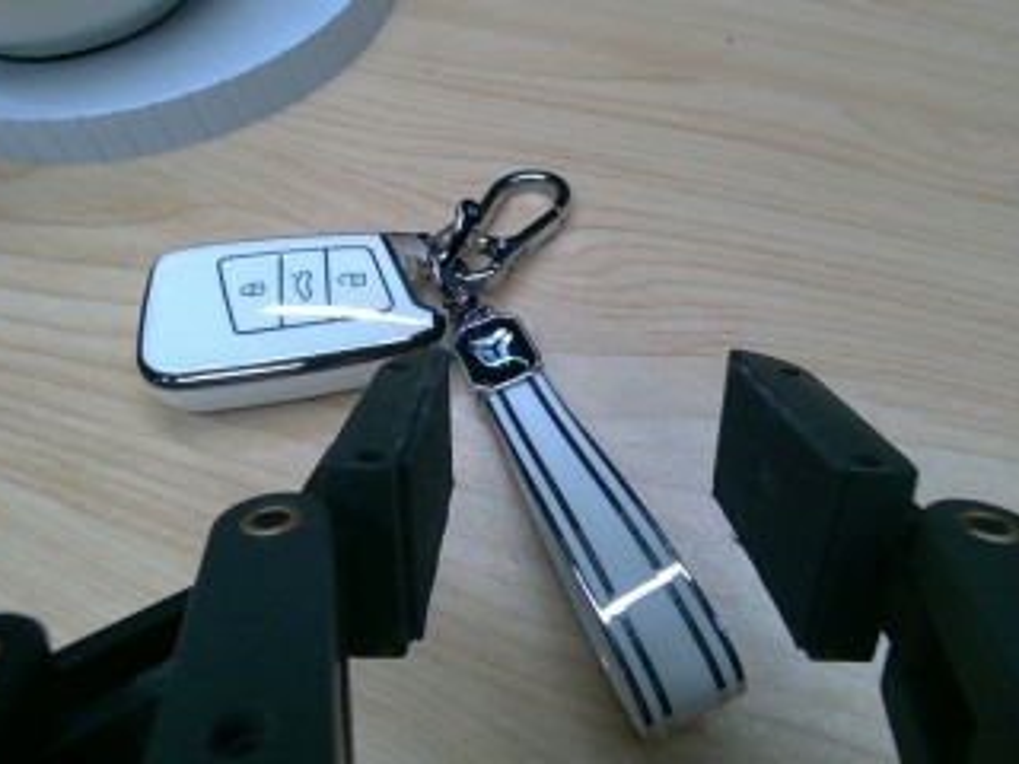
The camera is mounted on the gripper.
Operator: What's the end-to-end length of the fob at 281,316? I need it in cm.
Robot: 6 cm
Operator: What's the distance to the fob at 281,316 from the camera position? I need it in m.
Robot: 0.15 m
